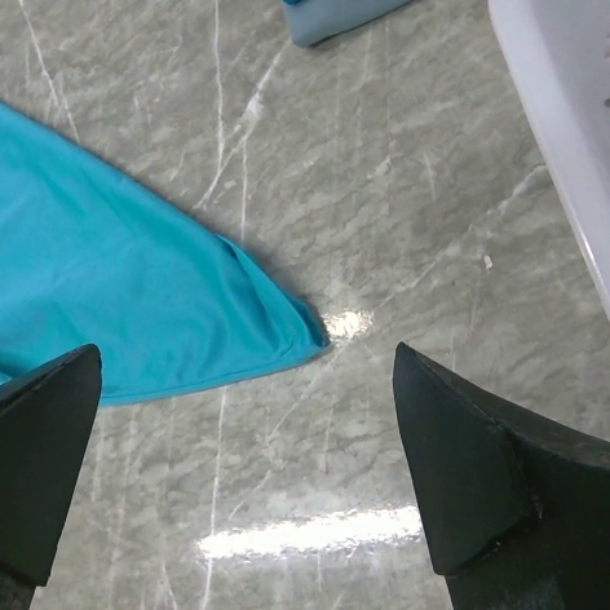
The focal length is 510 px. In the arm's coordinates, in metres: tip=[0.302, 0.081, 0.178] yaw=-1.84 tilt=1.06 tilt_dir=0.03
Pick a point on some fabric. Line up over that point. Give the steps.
Fabric: pixel (331, 12)
Where the gripper would land: (388, 356)
Gap right in the picture ≈ -0.023 m
Gap up in the picture ≈ 0.206 m
Picture right, in the arm's axes = (cos(yaw), sin(yaw)) = (cos(-1.84), sin(-1.84)) = (-0.266, -0.964)
Picture up, in the arm's axes = (-sin(yaw), cos(yaw)) = (0.964, -0.266)
Move = gap right × picture right + gap up × picture up = -0.023 × (-0.266, -0.964) + 0.206 × (0.964, -0.266) = (0.205, -0.033) m
Goal = tip + move = (0.302, 0.081) + (0.205, -0.033) = (0.507, 0.048) m
Length of the move = √(0.205² + (-0.033)²) = 0.208 m
Lined up to begin with (within 0.02 m)? 0.208 ≥ 0.02, so no
